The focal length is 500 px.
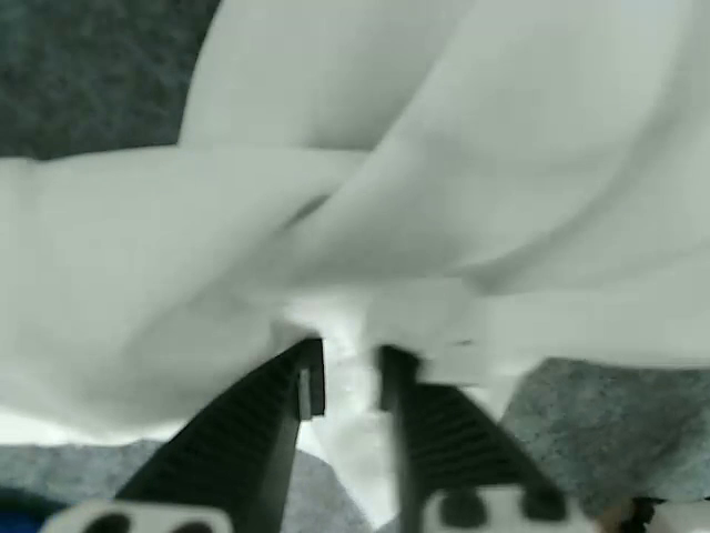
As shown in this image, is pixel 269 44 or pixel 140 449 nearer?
pixel 269 44

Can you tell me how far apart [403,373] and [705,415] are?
11.7 cm

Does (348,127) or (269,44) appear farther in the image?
(348,127)

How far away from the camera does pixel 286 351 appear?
15.8 centimetres

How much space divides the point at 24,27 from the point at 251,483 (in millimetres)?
98

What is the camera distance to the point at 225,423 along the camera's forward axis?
0.129 metres

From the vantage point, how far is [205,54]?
3.44 inches

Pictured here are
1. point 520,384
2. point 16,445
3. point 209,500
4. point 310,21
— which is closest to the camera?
point 310,21

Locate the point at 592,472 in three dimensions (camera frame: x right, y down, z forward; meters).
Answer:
(0.089, 0.076, 0.186)

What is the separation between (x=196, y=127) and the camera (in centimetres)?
10.4

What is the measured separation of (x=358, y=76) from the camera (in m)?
0.119

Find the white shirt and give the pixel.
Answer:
(444, 168)

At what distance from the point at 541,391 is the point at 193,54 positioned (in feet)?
0.438

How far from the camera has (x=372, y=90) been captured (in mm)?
122

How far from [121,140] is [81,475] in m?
0.096

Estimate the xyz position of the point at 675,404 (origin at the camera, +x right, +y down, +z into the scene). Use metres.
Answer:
(0.111, 0.047, 0.173)

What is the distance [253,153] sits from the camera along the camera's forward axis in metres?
0.124

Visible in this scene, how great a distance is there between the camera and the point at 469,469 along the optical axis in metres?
0.114
